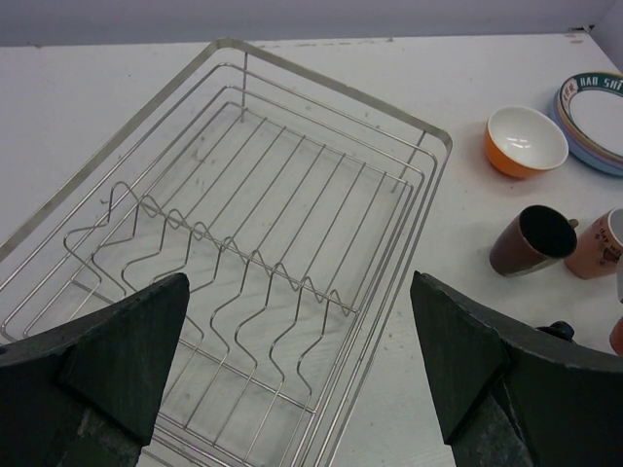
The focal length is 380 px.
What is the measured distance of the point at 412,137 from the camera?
56.7 centimetres

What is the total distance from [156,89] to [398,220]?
1.289ft

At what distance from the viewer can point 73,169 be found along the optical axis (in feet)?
1.525

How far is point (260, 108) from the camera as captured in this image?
0.552 metres

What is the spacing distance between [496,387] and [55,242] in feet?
1.546

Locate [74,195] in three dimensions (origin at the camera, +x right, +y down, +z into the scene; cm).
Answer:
(-28.9, -4.9, 44.7)

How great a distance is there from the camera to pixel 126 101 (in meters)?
0.527

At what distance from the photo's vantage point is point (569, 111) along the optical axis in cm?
59.1

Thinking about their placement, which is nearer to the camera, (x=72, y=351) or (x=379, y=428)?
(x=72, y=351)

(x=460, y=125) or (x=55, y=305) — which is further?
(x=460, y=125)

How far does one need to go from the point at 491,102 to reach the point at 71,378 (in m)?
0.697

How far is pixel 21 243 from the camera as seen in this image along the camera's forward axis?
0.412m

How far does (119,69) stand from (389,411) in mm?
586

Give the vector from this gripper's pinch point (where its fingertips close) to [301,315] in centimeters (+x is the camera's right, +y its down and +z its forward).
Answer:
(-1.0, 6.2, 26.9)

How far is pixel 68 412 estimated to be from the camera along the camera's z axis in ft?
0.248

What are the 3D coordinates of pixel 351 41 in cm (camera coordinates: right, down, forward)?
(6.0, -34.1, 65.8)

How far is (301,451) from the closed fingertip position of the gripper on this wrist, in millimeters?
274

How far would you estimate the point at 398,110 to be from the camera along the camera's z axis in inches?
17.14

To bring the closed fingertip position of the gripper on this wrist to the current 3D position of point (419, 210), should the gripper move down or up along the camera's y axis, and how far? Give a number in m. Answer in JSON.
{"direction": "up", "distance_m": 0.058}

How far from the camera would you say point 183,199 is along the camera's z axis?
465 mm

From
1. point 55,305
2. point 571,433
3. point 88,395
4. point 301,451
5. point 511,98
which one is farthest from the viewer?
point 511,98

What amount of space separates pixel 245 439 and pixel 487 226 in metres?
0.392

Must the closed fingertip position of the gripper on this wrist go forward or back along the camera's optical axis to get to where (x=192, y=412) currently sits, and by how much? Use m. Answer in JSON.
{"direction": "forward", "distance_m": 0.209}

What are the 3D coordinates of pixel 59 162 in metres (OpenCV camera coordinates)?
(-0.321, -0.092, 0.467)

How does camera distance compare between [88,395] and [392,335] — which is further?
[392,335]

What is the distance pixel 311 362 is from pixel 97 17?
592 millimetres

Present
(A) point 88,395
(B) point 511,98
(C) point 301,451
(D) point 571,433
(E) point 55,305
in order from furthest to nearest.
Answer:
(B) point 511,98 → (E) point 55,305 → (C) point 301,451 → (A) point 88,395 → (D) point 571,433
